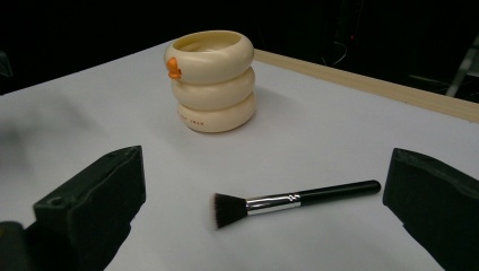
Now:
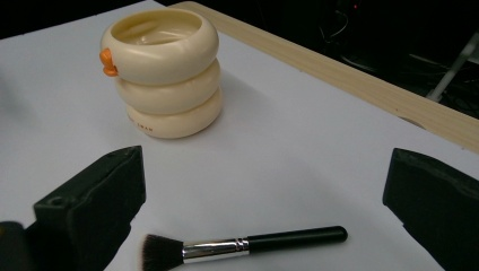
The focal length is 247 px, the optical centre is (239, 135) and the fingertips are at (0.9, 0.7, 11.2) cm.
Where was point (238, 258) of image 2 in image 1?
[291, 209]
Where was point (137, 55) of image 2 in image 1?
[193, 61]
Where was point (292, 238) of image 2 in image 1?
[335, 190]
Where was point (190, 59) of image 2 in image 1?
[232, 62]
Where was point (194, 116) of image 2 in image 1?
[236, 112]
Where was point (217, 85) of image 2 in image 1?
[252, 89]
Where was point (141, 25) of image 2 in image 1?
[191, 44]
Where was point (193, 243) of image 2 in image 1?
[255, 198]
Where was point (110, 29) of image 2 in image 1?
[172, 45]
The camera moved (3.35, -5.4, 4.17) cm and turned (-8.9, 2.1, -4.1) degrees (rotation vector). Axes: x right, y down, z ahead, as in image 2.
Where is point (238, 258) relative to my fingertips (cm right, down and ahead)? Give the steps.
In image 1: (291, 209)
Lens distortion: small
Without the rotation = (291, 209) rotated by (8.9, -2.1, 4.1) degrees = (276, 171)
Disparity in y = 171 - 258 = -87 px
Pixels from centre = 171 - 135 = 36 px
Depth = (focal length × move down - pixels from centre × move ahead) / disparity = (247 × (-5.4) - 36 × 4.17) / (-87) = (-1333.8 - 150.12) / (-87) = -1483.92 / (-87) = 17.1 cm
Right of the camera = (x - centre x) × depth / focal length = (238 - 239) × 17.1 / 247 = -0.1 cm
Down from the camera = (y - centre y) × depth / focal length = (258 - 135) × 17.1 / 247 = 8.5 cm
From the fingertips = (right, down, depth) - fingertips = (-0.1, 8.5, 17.1) - (0.9, 0.7, 11.2) = (-1.0, 7.8, 5.9) cm
Is that point where the fingertips would close? no
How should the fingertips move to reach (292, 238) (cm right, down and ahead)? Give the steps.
In image 1: (335, 190)
Lens distortion: small
Without the rotation = (335, 190) rotated by (8.9, -2.1, 4.1) degrees = (320, 156)
Disparity in y = 156 - 238 = -82 px
Pixels from centre = 156 - 135 = 21 px
Depth = (focal length × move down - pixels from centre × move ahead) / disparity = (247 × (-5.4) - 21 × 4.17) / (-82) = (-1333.8 - 87.57) / (-82) = -1421.37 / (-82) = 17.3 cm
Right of the camera = (x - centre x) × depth / focal length = (292 - 239) × 17.3 / 247 = 3.7 cm
Down from the camera = (y - centre y) × depth / focal length = (238 - 135) × 17.3 / 247 = 7.2 cm
From the fingertips = (right, down, depth) - fingertips = (3.7, 7.2, 17.3) - (0.9, 0.7, 11.2) = (2.8, 6.5, 6.1) cm
Is that point where the fingertips would close? no
